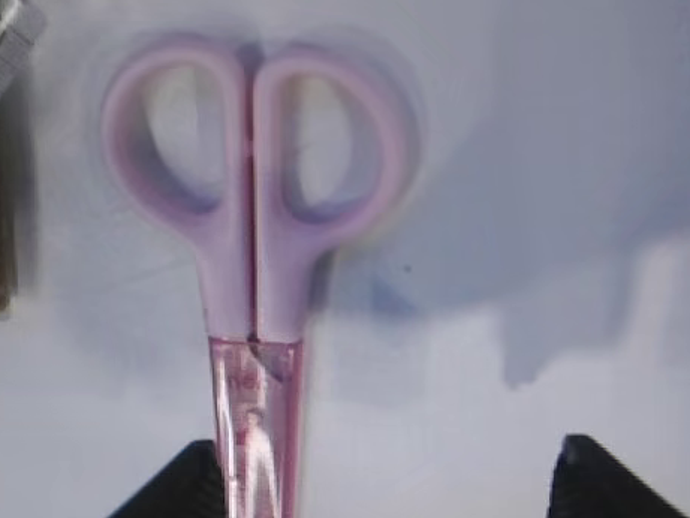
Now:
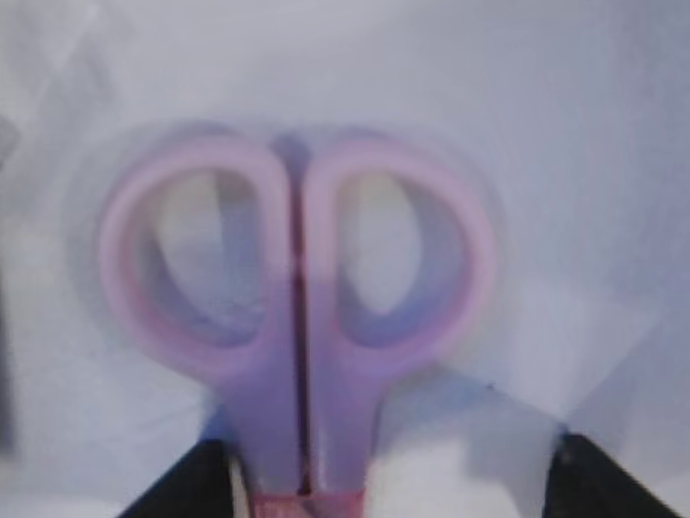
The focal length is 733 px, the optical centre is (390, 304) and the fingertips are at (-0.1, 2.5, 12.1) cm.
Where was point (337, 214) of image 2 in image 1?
[282, 109]
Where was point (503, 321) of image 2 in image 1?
[416, 212]
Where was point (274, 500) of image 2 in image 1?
[229, 344]
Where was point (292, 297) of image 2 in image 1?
[245, 175]
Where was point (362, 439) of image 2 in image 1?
[297, 298]
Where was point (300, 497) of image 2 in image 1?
[249, 343]
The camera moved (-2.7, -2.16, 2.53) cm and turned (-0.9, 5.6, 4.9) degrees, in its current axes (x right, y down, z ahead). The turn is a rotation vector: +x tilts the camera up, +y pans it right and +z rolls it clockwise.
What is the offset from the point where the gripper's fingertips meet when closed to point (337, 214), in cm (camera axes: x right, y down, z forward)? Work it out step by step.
Match in image 1: (282, 109)
Lens distortion: small
With the camera's turn undone = (282, 109) rotated by (0.9, -5.6, -4.9) degrees = (190, 106)
Shift in x = 190 - 337 = -147 px
Pixels from centre = 190 - 390 = -200 px
Depth = (focal length * move right - pixels from centre * move ahead) / shift = (733 * (-2.7) - (-200) * 2.53) / (-147) = (-1979.1 - (-506)) / (-147) = -1473.1 / (-147) = 10.0 cm
Right of the camera = (x - centre x) * depth / focal length = (337 - 390) * 10.0 / 733 = -0.7 cm
Down from the camera = (y - centre y) * depth / focal length = (214 - 304) * 10.0 / 733 = -1.2 cm
Offset = (right, down, depth) - fingertips = (-0.7, -1.2, 10.0) - (-0.1, 2.5, 12.1) = (-0.6, -3.7, -2.1) cm
Is that point where the fingertips would close? no
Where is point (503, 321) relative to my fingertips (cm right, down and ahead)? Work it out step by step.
Match in image 1: (416, 212)
Lens distortion: small
With the camera's turn undone = (416, 212) rotated by (0.9, -5.6, -4.9) degrees = (336, 201)
Shift in x = 336 - 503 = -167 px
Pixels from centre = 336 - 390 = -54 px
Depth = (focal length * move right - pixels from centre * move ahead) / shift = (733 * (-2.7) - (-54) * 2.53) / (-167) = (-1979.1 - (-136.62)) / (-167) = -1842.48 / (-167) = 11.0 cm
Right of the camera = (x - centre x) * depth / focal length = (503 - 390) * 11.0 / 733 = 1.7 cm
Down from the camera = (y - centre y) * depth / focal length = (321 - 304) * 11.0 / 733 = 0.3 cm
Offset = (right, down, depth) - fingertips = (1.7, 0.3, 11.0) - (-0.1, 2.5, 12.1) = (1.8, -2.2, -1.1) cm
Is that point where the fingertips would close? no
